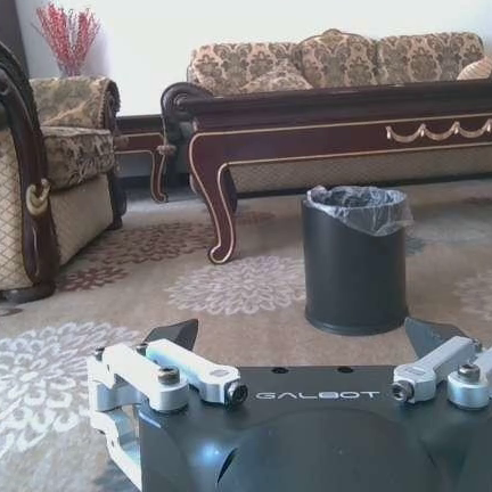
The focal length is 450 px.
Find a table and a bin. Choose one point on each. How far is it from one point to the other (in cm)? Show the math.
Table: pixel (403, 129), depth ≈ 139.4 cm
Bin: pixel (354, 265), depth ≈ 86.7 cm
Gap across the image ≈ 44.7 cm
Depth gap = 139.4 − 86.7 = 52.7 cm
Distance = √(gap across the image² + depth gap²) = √(44.7² + 52.7²) = 69.1 cm
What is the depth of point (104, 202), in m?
1.829
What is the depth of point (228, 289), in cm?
120.2
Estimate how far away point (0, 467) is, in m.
0.602
